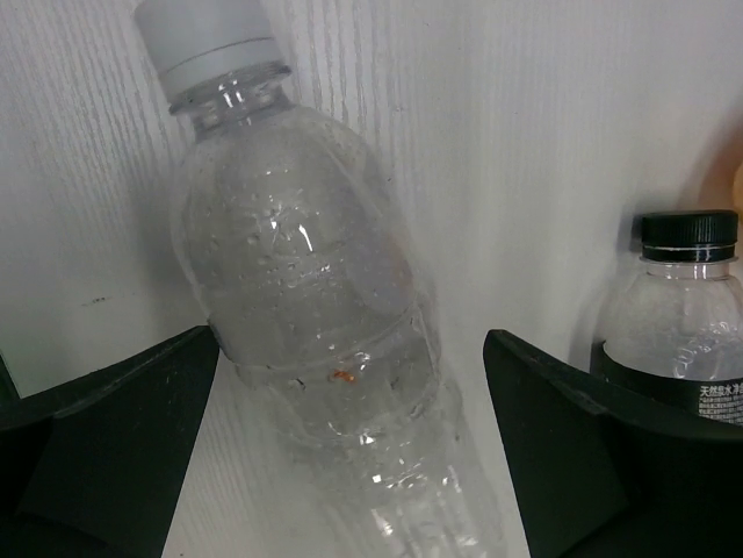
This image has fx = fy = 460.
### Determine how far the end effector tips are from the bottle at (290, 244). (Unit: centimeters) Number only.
4.4

